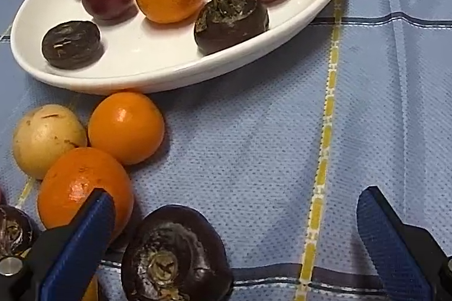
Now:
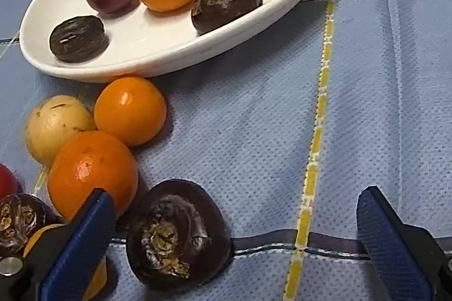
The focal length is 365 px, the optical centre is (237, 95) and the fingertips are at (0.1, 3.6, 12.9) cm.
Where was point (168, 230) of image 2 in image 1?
[167, 259]
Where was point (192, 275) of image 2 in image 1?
out of view
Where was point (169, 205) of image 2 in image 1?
[169, 233]
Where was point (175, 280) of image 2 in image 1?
out of view
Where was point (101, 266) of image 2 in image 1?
[92, 288]
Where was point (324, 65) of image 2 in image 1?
[328, 93]
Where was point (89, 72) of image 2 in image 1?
[84, 84]
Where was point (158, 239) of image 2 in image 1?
[156, 268]
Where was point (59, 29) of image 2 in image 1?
[53, 32]
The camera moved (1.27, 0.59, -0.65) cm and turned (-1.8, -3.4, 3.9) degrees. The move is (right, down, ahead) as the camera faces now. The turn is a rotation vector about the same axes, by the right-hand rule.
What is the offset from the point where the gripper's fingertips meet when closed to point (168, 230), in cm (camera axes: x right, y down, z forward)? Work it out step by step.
In image 1: (167, 259)
Lens distortion: significant, but it mostly cancels in the depth
Corrected for the turn = (167, 259) rotated by (1.8, 3.4, -3.9) degrees = (201, 248)
Disparity in x = 201 - 168 = 33 px
Pixels from centre = 201 - 237 = -36 px
Depth = (focal length * move right - pixels from centre * move ahead) / disparity = (365 * 1.27 - (-36) * (-0.65)) / 33 = (463.55 - 23.4) / 33 = 440.15 / 33 = 13.3 cm
Right of the camera ~ -2.7 cm
Down from the camera ~ 5.3 cm
Offset = (right, down, depth) - fingertips = (-2.7, 5.3, 13.3) - (0.1, 3.6, 12.9) = (-2.8, 1.7, 0.4) cm
Between the fingers? maybe
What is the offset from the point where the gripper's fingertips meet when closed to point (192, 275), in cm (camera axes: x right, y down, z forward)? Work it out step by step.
In image 1: out of view, so can't triangulate
Depth ~ 12.3 cm
Right of the camera ~ -1.7 cm
Down from the camera ~ 6.7 cm
Offset = (right, down, depth) - fingertips = (-1.7, 6.7, 12.3) - (0.1, 3.6, 12.9) = (-1.8, 3.1, -0.6) cm
Between the fingers? no
